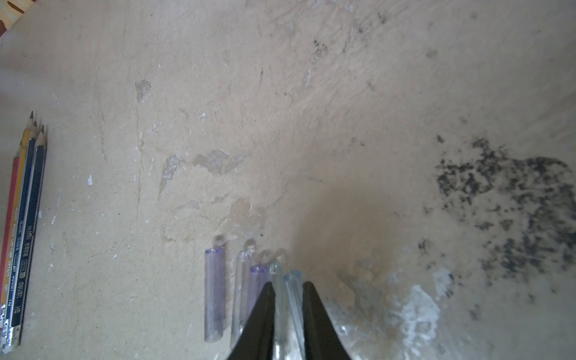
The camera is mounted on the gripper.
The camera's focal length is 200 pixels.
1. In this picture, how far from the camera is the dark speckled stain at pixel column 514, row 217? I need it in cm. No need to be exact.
9
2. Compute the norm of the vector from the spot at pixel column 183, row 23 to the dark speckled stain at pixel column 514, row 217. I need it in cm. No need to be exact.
23
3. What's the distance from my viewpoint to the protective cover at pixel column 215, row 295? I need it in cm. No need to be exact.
12
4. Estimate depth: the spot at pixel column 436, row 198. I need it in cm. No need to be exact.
10
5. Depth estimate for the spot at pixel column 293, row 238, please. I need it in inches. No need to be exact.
4
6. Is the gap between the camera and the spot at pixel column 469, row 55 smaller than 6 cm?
No
